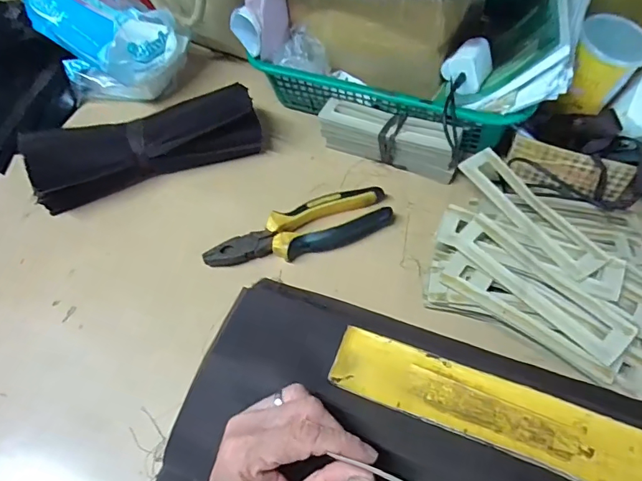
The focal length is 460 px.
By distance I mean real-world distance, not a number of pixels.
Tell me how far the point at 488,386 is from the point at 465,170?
233 millimetres

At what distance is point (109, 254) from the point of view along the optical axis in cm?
50.4

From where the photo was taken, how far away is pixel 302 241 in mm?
471

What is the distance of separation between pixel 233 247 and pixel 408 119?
0.246m

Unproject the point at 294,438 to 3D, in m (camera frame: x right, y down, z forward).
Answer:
(-0.016, 0.115, 0.265)

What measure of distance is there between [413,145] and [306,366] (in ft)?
0.940

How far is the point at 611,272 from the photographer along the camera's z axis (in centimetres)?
39.9

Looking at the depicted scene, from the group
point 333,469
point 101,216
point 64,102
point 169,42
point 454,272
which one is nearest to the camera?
point 333,469

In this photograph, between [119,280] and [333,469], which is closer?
[333,469]

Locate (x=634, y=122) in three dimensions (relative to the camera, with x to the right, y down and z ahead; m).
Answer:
(0.313, -0.118, 0.455)

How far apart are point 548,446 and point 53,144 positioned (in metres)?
0.578

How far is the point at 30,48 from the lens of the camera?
0.666 m

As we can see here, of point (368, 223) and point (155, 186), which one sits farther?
point (155, 186)

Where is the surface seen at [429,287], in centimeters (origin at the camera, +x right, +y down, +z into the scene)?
(10.3, 4.5, 43.2)

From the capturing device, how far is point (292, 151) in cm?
58.5

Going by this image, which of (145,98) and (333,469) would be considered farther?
(145,98)

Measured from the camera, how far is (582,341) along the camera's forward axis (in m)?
0.375

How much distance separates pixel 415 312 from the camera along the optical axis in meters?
0.428

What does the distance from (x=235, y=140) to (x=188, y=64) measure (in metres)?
0.220

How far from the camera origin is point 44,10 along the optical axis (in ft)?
2.002

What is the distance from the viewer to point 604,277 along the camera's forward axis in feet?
1.300

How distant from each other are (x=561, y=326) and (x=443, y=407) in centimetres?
13.8

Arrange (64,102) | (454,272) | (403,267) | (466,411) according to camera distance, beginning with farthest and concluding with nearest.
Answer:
(64,102) > (403,267) > (454,272) > (466,411)
